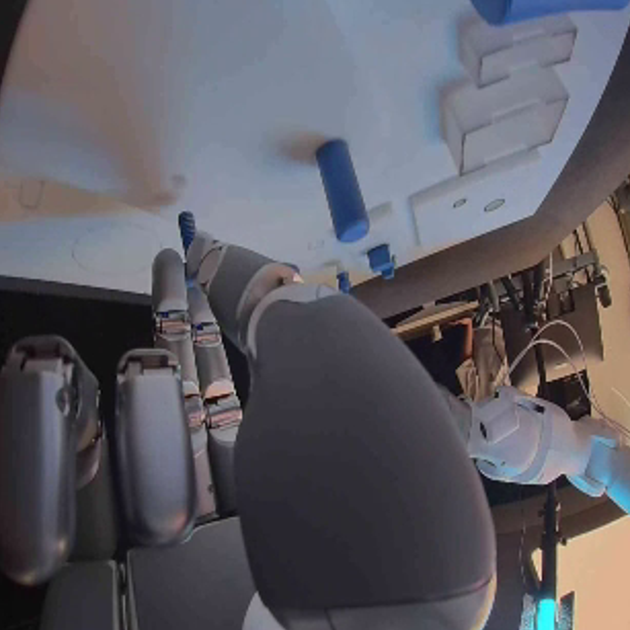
1. Looking at this photo, what's the depth of the spot at column 40, row 271? Round it.
0.13 m.
2. By how much does the camera's distance to the spot at column 378, row 173 exceed its distance to the spot at column 204, row 173? Round it.
0.04 m.
3. Not the pixel distance, the real one: how far is the spot at column 378, row 173 from the spot at column 154, row 228? Round it.
0.15 m.
4. what is distance of the spot at column 85, row 220 to the camera
Round it.
0.12 m.
5. Taking depth into account, what's the distance between the spot at column 140, row 99 and the spot at column 40, row 271? Round it.
0.14 m.
6. ok so the spot at column 382, row 177 and the spot at column 140, row 99, which one is further away from the camera in this shot
The spot at column 382, row 177.
7. How far from the camera would you say the spot at column 154, row 228 is? Round it.
0.15 m.
